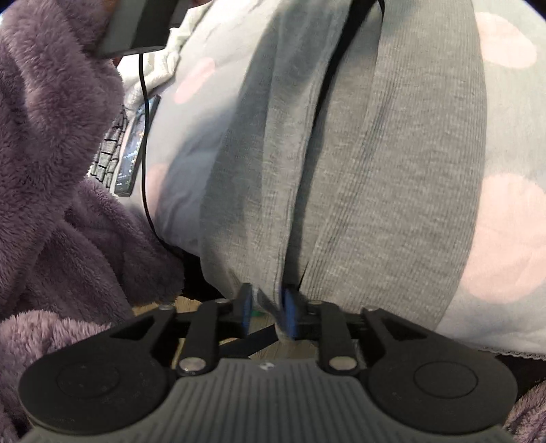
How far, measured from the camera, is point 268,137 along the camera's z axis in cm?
17.3

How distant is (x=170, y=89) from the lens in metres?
0.319

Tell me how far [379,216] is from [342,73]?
4.52 inches

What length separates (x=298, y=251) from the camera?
16.3cm

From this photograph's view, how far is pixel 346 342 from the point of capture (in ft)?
0.217

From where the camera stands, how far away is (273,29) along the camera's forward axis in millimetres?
192

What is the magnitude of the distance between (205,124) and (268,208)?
0.139 meters

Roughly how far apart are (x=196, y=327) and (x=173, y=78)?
0.382 meters

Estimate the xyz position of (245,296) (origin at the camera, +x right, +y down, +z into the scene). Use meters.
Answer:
(-0.011, 0.030, 0.109)

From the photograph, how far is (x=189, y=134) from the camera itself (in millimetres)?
261

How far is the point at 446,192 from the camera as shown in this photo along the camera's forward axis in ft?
0.357

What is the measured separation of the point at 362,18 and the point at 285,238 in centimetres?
20.1

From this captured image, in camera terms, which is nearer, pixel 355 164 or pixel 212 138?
pixel 355 164

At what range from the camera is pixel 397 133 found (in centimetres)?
12.8

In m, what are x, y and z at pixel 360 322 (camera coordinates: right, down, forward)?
(0.032, 0.033, 0.082)

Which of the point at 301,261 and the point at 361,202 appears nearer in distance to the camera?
the point at 361,202

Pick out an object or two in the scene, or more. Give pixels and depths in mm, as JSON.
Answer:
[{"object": "phone", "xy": [134, 153], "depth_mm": 333}]

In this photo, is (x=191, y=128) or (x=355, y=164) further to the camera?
(x=191, y=128)
